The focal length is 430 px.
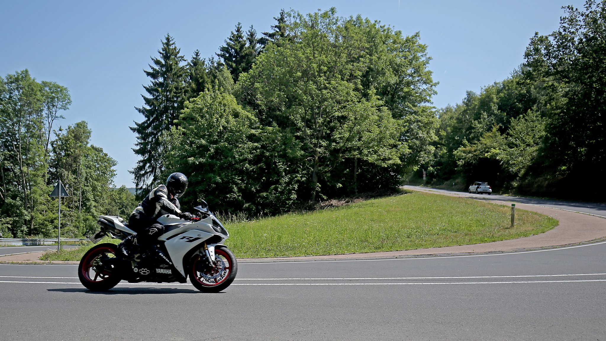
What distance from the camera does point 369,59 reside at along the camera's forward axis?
1686 inches

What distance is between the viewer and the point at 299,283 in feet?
25.3

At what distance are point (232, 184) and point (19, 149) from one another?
2859 cm

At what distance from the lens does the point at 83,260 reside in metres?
7.21

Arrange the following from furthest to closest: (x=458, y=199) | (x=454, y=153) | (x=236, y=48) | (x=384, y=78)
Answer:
(x=454, y=153) > (x=236, y=48) > (x=384, y=78) > (x=458, y=199)

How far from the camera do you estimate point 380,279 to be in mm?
8281

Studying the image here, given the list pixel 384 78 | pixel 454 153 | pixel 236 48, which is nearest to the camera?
pixel 384 78

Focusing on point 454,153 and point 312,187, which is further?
point 454,153

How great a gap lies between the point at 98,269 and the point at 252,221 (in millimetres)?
24195

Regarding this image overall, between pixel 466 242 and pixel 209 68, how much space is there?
1694 inches

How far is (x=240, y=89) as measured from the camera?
40.5 meters

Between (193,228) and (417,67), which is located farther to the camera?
(417,67)

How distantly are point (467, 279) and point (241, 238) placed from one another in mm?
11402

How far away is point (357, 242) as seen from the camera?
16391 mm

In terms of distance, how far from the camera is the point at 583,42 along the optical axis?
128 ft

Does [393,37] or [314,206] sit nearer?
[314,206]

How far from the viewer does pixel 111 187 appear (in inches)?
2694

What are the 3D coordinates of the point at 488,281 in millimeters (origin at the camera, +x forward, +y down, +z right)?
(7836, 2042, 3423)

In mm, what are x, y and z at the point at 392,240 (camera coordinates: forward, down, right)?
(16766, 2738, 3513)

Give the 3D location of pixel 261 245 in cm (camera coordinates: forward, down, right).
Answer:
(1611, 282, -156)

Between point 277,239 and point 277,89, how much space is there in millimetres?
20493

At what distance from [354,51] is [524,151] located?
85.1 ft

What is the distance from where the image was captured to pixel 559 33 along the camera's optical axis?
3988 centimetres
